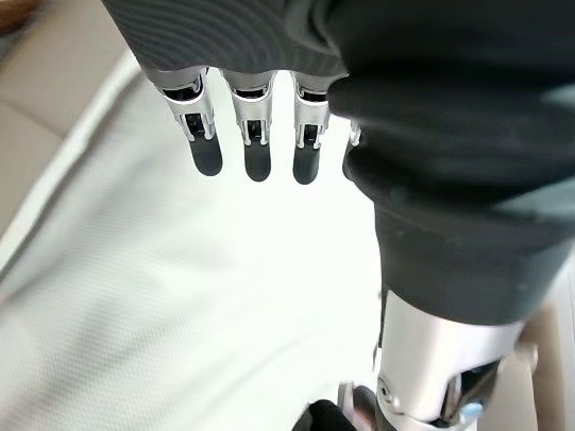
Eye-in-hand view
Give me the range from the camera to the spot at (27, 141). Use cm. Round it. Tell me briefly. In this image, the depth of the spot at (27, 141) is roughly 35 cm.
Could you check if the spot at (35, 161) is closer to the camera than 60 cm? Yes.
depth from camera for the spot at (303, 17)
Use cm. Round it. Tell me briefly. Along the camera's viewing axis, the spot at (303, 17) is 6 cm out.
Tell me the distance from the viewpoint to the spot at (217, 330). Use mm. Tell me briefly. The estimated depth of the spot at (217, 330) from the camera is 288 mm.
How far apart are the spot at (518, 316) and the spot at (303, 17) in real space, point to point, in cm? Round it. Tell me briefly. The spot at (518, 316) and the spot at (303, 17) are 7 cm apart.
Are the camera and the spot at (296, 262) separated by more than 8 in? Yes.
